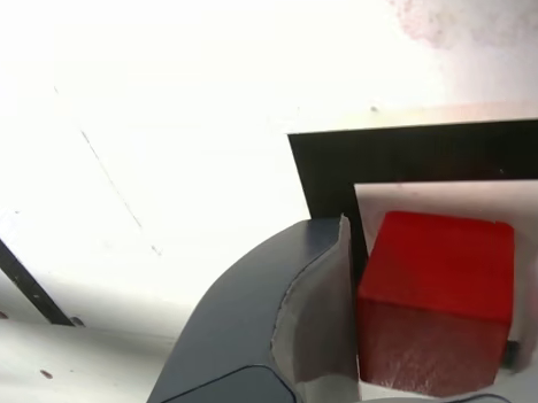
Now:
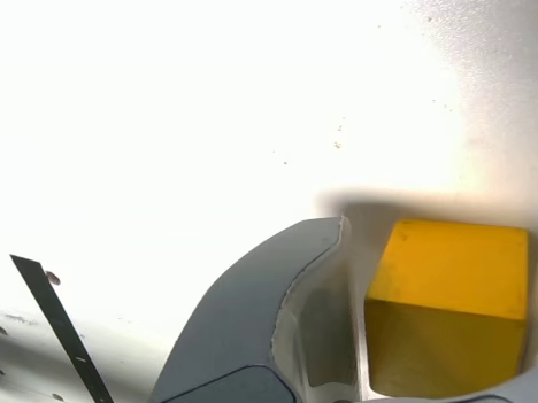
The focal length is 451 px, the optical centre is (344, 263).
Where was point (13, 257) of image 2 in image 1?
out of view
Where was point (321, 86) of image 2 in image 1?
out of view
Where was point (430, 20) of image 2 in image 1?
out of view
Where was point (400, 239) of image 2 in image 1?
moved
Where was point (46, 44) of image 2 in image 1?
out of view
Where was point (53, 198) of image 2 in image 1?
out of view
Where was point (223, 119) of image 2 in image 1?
out of view
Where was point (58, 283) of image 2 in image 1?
out of view
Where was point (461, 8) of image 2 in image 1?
out of view
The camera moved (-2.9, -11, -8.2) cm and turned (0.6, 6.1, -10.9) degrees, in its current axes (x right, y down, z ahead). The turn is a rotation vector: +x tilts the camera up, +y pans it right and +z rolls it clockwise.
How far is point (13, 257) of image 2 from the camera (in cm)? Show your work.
Same point in image 1: out of view, so can't triangulate
Estimated depth ≈ 23.5 cm
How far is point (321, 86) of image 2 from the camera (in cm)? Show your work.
Same point in image 1: out of view, so can't triangulate
Estimated depth ≈ 12.7 cm
